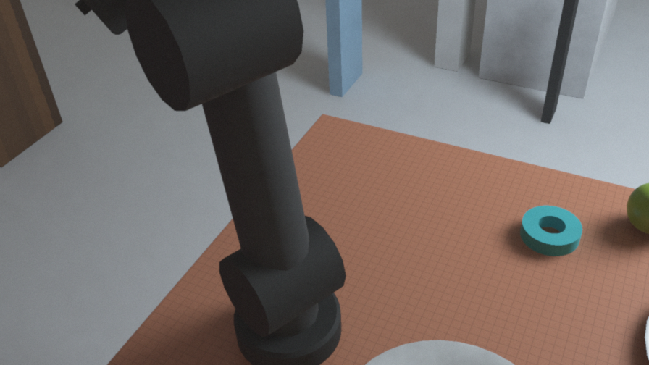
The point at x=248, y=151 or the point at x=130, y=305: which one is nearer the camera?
Measured from the camera, the closer of the point at x=248, y=151 and the point at x=130, y=305 is the point at x=248, y=151.
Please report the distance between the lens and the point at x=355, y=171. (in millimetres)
The image puts the point at x=355, y=171 at a depth of 950 millimeters.
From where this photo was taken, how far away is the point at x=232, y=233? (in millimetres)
In camera coordinates, the point at x=232, y=233 has a depth of 863 millimeters.
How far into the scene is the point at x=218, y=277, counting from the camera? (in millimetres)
The camera sees the point at x=218, y=277 at a depth of 805 millimeters.
